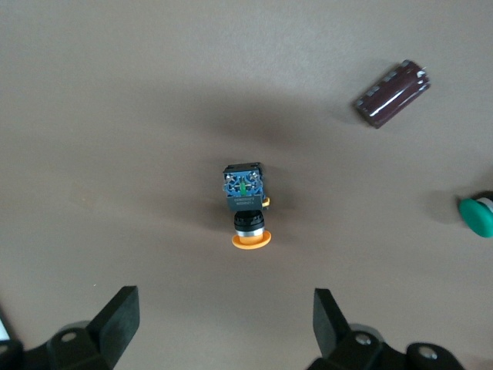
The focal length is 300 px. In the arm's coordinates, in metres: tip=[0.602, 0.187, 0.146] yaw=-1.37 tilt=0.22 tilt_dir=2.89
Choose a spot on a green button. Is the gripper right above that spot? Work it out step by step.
Green button: pixel (478, 216)
Where the gripper would land: (247, 211)
Gap right in the image: about 0.209 m
Gap up in the image: about -0.002 m
Image right, in the arm's axes = (cos(yaw), sin(yaw)) = (cos(-1.37), sin(-1.37)) = (0.199, -0.980)
Image up, in the arm's axes = (-sin(yaw), cos(yaw)) = (0.980, 0.199)
Move = gap right * image right + gap up * image up = 0.209 * (0.199, -0.980) + (-0.002) * (0.980, 0.199) = (0.040, -0.205) m
Goal = tip + move = (0.602, 0.187) + (0.040, -0.205) = (0.642, -0.018) m
Distance to move = sqrt(0.040^2 + (-0.205)^2) = 0.209 m
Lined up (within 0.02 m)? 0.209 >= 0.02, so no
